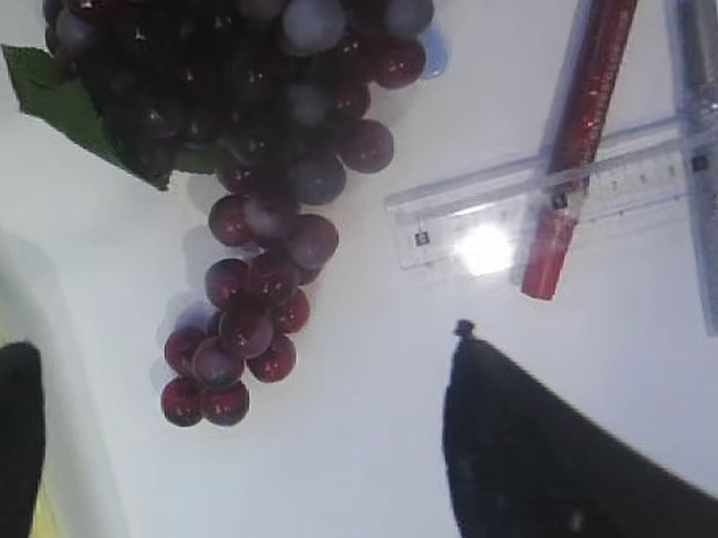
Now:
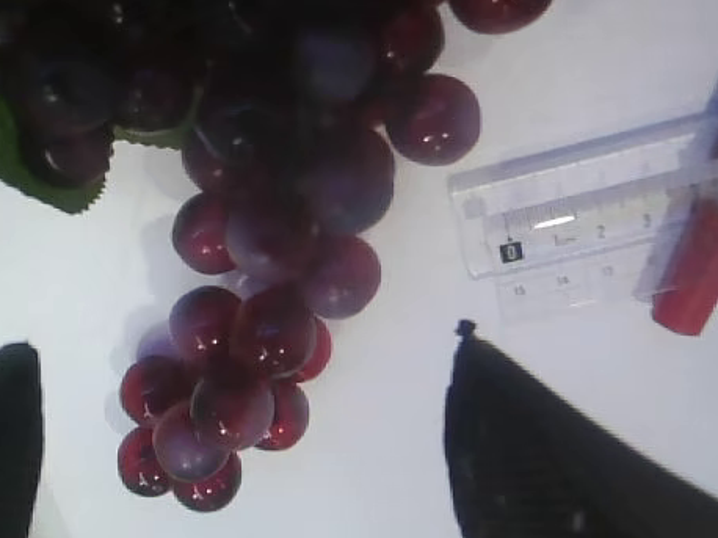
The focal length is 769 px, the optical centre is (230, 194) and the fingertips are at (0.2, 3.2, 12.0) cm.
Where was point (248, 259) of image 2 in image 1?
[257, 223]
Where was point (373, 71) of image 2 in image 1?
[329, 109]
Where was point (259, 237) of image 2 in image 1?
[264, 206]
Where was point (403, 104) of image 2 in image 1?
[348, 137]
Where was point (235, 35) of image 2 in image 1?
[251, 89]
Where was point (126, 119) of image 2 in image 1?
[188, 138]
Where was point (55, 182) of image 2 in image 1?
[147, 170]
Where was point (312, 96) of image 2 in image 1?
[294, 125]
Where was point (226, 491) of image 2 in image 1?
[239, 411]
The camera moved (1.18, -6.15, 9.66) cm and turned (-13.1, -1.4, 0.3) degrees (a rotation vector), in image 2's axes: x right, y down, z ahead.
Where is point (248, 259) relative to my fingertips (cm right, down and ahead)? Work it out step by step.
Same point in image 1: (257, 223)
Lens distortion: small
Corrected for the turn = (257, 223) rotated by (13.1, 1.4, -0.3) degrees = (276, 45)
Shift in y = 45 - 259 = -214 px
Pixels from centre = 45 - 194 = -149 px
Depth = (focal length × move down - pixels from centre × move ahead) / shift = (769 × (-6.15) - (-149) × 9.66) / (-214) = (-4729.35 - (-1439.34)) / (-214) = -3290.01 / (-214) = 15.4 cm
Right of the camera = (x - centre x) × depth / focal length = (248 - 230) × 15.4 / 769 = 0.4 cm
Down from the camera = (y - centre y) × depth / focal length = (259 - 194) × 15.4 / 769 = 1.3 cm
Offset = (right, down, depth) - fingertips = (0.4, 1.3, 15.4) - (0.2, 3.2, 12.0) = (0.2, -1.9, 3.4) cm
If I closed now, would that point be between the fingertips? no
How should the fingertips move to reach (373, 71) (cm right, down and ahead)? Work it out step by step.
Same point in image 1: (329, 109)
Lens distortion: small
Corrected for the turn = (329, 109) rotated by (13.1, 1.4, -0.3) degrees = (353, -78)
Shift in y = -78 - 71 = -149 px
Pixels from centre = -78 - 194 = -272 px
Depth = (focal length × move down - pixels from centre × move ahead) / shift = (769 × (-6.15) - (-272) × 9.66) / (-149) = (-4729.35 - (-2627.52)) / (-149) = -2101.83 / (-149) = 14.1 cm
Right of the camera = (x - centre x) × depth / focal length = (373 - 230) × 14.1 / 769 = 2.6 cm
Down from the camera = (y - centre y) × depth / focal length = (71 - 194) × 14.1 / 769 = -2.3 cm
Offset = (right, down, depth) - fingertips = (2.6, -2.3, 14.1) - (0.2, 3.2, 12.0) = (2.4, -5.5, 2.1) cm
If I closed now, would that point be between the fingertips? no
